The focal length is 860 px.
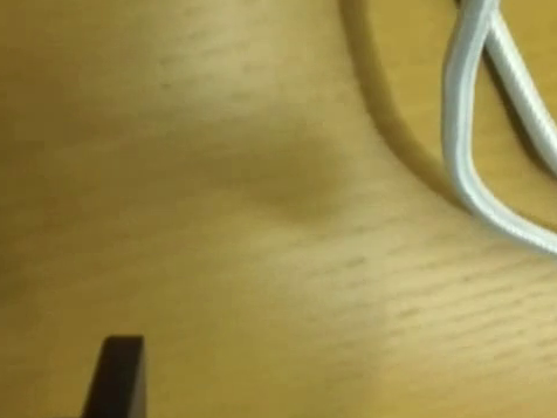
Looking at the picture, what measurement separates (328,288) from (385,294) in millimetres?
17

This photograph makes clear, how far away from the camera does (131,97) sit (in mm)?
185

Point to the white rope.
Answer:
(459, 115)

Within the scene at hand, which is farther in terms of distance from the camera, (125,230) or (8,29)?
(125,230)

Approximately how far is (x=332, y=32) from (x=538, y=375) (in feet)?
0.392

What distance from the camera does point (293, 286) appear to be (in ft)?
0.698

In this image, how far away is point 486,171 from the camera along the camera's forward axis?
22.4 cm

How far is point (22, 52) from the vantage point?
174 mm

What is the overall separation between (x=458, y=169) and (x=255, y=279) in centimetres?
5.6

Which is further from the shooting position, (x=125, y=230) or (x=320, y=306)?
(x=320, y=306)

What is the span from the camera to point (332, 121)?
20.4 cm

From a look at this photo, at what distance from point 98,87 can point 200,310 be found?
0.059 meters

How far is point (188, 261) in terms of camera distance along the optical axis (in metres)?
0.201

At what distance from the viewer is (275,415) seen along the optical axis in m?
0.222

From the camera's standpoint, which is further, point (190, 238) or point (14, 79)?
point (190, 238)

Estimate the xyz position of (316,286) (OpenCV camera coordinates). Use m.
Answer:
(0.009, 0.019, 0.215)

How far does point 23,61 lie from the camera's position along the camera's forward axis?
175 millimetres

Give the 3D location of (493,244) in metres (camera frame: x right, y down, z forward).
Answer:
(0.056, 0.009, 0.231)
